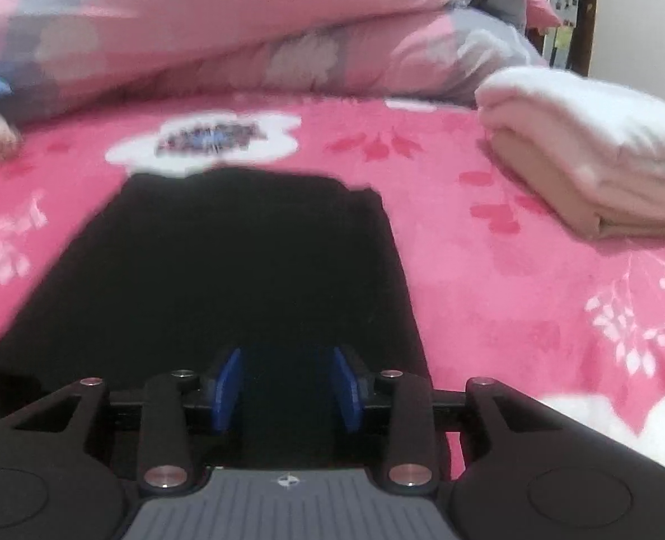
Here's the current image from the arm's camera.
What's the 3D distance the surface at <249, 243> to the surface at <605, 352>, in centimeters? About 23.7 centimetres apart.
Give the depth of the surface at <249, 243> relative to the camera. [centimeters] The depth is 26.4 centimetres.
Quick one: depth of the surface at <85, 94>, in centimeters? Approximately 57.8 centimetres.
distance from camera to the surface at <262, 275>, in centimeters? Roughly 23.9 centimetres.
